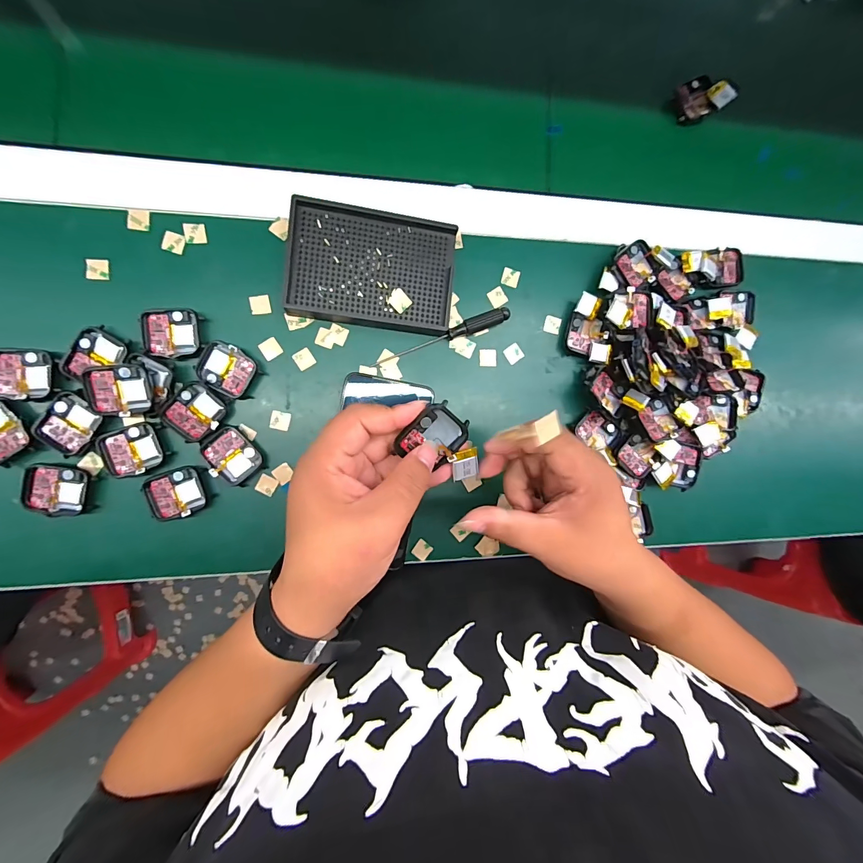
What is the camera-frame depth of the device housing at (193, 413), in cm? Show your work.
Edges: (212, 392), (177, 433)
Physical size across the line of sight ≈ 4.4 cm
Size in the image = sqrt((212 - 177)^2 + (433 - 392)^2) = 54 px
Focal length ≈ 380 px
Distance = focal length * physical size / size in the image = 380 * 4.4 / 54 = 31.0 cm
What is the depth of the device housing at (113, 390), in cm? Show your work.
Edges: (84, 390), (152, 390)
Physical size across the line of sight ≈ 5.2 cm
Size in the image = 152 - 84 = 68 px
Distance = focal length * physical size / size in the image = 380 * 5.2 / 68 = 29.1 cm
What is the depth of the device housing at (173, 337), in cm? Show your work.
Edges: (142, 334), (199, 334)
Physical size across the line of sight ≈ 4.6 cm
Size in the image = 199 - 142 = 57 px
Distance = focal length * physical size / size in the image = 380 * 4.6 / 57 = 30.7 cm
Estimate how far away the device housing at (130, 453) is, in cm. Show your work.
Edges: (103, 462), (160, 441)
Physical size across the line of sight ≈ 4.8 cm
Size in the image = sqrt((160 - 103)^2 + (462 - 441)^2) = 61 px
Distance = focal length * physical size / size in the image = 380 * 4.8 / 61 = 29.9 cm
